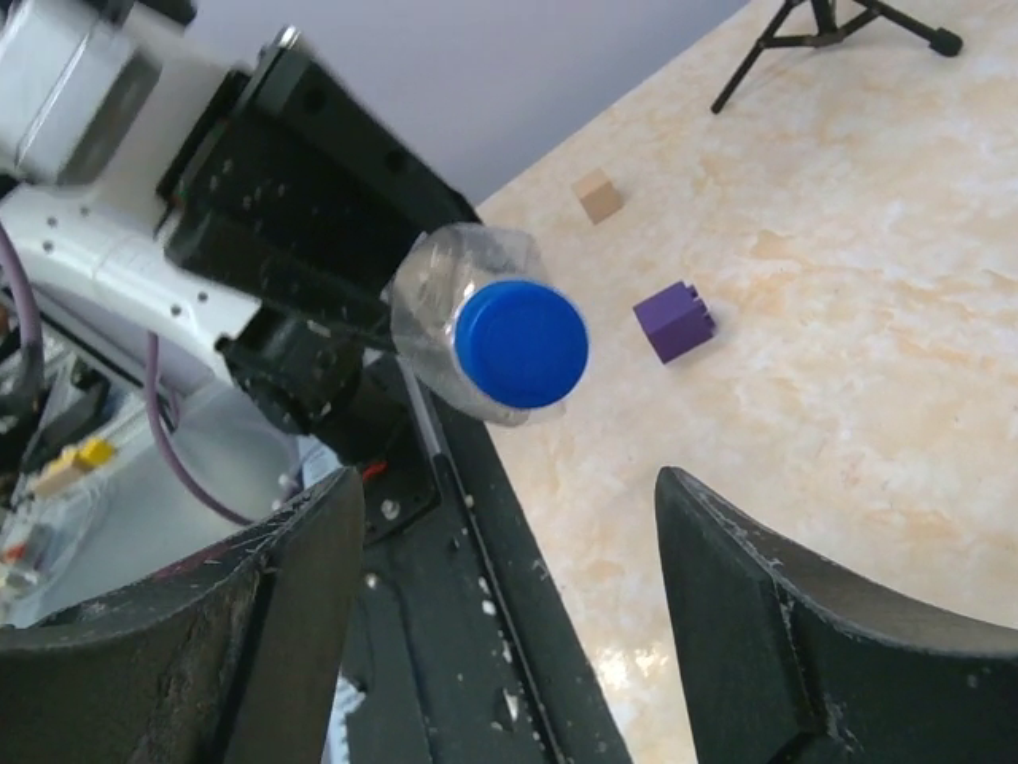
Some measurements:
Planning a pinch grasp on the purple cube located at [675, 319]: how wide is it? Round it. -> 4 cm
Estimate the blue cap's real width, not how big it looks in the image. Round it. -> 3 cm
Checking: how far is the purple cube located at [675, 319] from my camera right now? Round it. -> 44 cm
What's the camera depth reading for the wooden cube located at [595, 191]? Round it. -> 59 cm
What's the range from the camera to the blue cap? Round it. -> 16 cm
